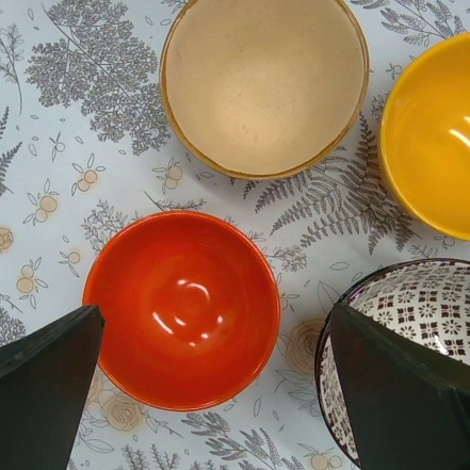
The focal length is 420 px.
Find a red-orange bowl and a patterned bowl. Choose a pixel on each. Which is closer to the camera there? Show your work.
Red-orange bowl: at (181, 287), depth ≈ 27.1 cm
Patterned bowl: at (454, 306), depth ≈ 23.4 cm
Comparison: 23.4 < 27.1
Closer: patterned bowl
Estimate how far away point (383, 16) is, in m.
0.276
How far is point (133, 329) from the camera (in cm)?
26.0
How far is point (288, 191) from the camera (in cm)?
28.2
